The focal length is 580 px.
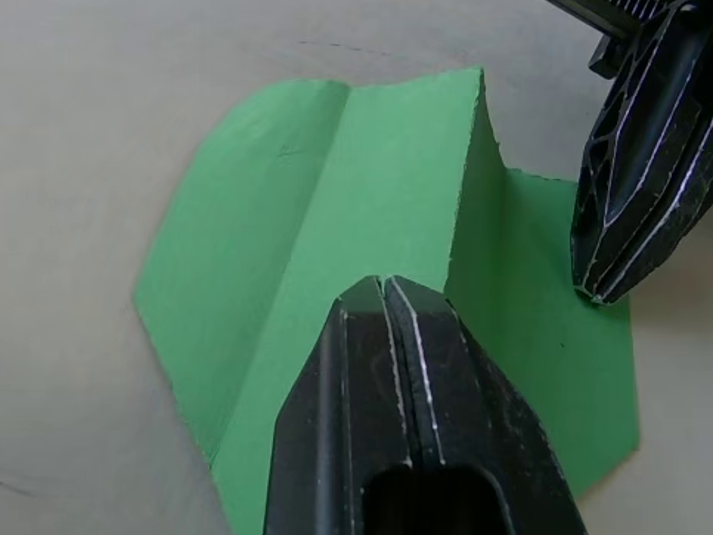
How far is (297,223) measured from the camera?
0.474 ft

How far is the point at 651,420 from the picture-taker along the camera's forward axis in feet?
0.422

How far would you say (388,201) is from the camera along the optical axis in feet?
0.441

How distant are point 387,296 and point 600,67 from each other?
0.424ft

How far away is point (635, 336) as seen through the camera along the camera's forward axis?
142mm

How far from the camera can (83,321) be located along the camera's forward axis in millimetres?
127

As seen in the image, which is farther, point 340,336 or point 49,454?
point 49,454

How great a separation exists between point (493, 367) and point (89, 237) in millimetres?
110

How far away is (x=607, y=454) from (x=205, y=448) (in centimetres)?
8.3

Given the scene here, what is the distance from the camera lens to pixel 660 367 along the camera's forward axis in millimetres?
137

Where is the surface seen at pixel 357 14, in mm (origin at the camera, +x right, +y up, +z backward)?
(0, 88, -200)

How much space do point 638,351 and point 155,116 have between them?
14.2 centimetres

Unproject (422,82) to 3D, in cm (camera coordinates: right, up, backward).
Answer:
(1.8, 4.9, -15.4)

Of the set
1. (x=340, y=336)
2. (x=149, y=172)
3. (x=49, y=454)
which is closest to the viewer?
(x=340, y=336)

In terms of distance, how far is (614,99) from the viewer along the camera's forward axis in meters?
0.151

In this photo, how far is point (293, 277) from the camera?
0.133m

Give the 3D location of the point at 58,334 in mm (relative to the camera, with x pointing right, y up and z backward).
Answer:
(-65, -15, -125)

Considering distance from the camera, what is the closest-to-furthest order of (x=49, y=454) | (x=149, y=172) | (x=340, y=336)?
1. (x=340, y=336)
2. (x=49, y=454)
3. (x=149, y=172)

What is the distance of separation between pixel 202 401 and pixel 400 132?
8.0cm

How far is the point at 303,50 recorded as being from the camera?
18.6 centimetres

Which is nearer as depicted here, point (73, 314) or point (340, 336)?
point (340, 336)

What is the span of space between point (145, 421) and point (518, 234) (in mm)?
99
